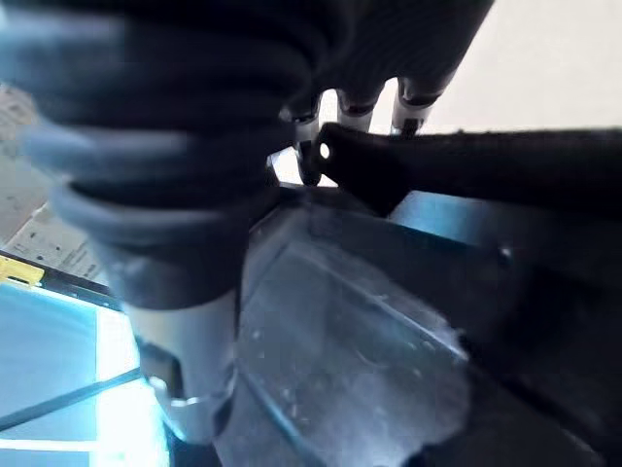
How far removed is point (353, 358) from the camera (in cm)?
14.5

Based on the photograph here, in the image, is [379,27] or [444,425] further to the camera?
[444,425]

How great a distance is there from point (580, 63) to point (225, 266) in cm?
18.8

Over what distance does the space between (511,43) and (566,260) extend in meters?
0.132

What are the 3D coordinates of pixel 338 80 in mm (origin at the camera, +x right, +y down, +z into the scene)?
(11, -43, 77)

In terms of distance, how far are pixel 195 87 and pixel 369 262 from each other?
0.094m

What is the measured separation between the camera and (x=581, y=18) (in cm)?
14.5

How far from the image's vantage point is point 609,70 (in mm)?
128

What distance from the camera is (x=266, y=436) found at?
0.418ft

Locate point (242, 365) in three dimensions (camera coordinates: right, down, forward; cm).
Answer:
(-2.4, 5.1, 13.3)

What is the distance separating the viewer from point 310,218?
0.432 ft

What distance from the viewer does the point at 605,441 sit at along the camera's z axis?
0.087 meters

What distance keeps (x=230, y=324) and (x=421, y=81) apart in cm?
7.3

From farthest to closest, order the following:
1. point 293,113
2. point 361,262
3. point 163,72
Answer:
point 361,262 > point 293,113 > point 163,72

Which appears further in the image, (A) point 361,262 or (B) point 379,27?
(A) point 361,262

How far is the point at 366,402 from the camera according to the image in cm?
13.6

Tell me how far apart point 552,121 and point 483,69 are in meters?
0.060

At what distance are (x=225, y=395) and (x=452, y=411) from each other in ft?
0.314

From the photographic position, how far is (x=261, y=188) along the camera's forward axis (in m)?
0.061

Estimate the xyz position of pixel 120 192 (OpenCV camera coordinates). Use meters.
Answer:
(-0.026, -0.008, 0.045)

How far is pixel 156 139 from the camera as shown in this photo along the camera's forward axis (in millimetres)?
45

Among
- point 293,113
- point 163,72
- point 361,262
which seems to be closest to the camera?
point 163,72
